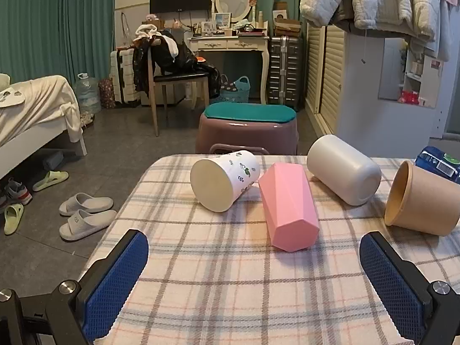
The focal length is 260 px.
Prompt: Which way should the tan cup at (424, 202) slide to get closer to the centre of the photo, left or right?
Response: left

Prompt: If a pan meant to centre the tan cup went the wrong way, which edge of the view would the tan cup drift toward, left or right?
Response: right

